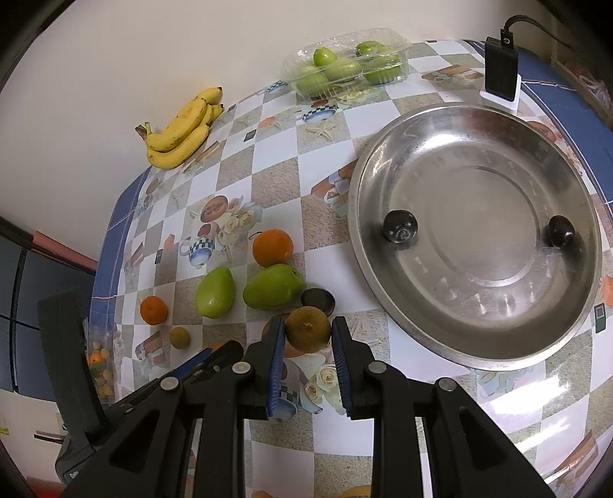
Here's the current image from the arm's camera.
Between pixel 359,223 and pixel 156,202, the one closer to the camera is pixel 359,223.
As the crow flies, pixel 413,224 to pixel 359,223 is 1.6 inches.
The distance between the lens and pixel 493,206 is 5.9 inches.
Pixel 211,206 is farther from the camera than pixel 318,416 by 5.5 inches.
Compared with pixel 413,224, pixel 288,88 is farther from the lens by 6.8 inches.
